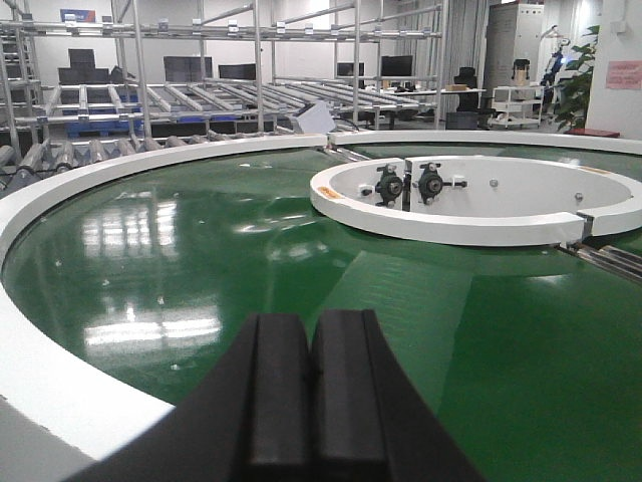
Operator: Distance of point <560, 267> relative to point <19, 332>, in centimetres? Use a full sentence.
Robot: The direct distance between point <19, 332> and point <560, 267> works out to 61 centimetres.
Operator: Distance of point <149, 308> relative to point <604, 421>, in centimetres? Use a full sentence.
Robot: The direct distance between point <604, 421> and point <149, 308> works out to 43 centimetres.
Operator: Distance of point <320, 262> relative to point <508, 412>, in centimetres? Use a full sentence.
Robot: The direct distance between point <508, 412> and point <320, 262> works out to 34 centimetres.
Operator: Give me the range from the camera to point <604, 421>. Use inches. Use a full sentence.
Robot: Seen from the camera, point <604, 421> lies at a depth of 14 inches.
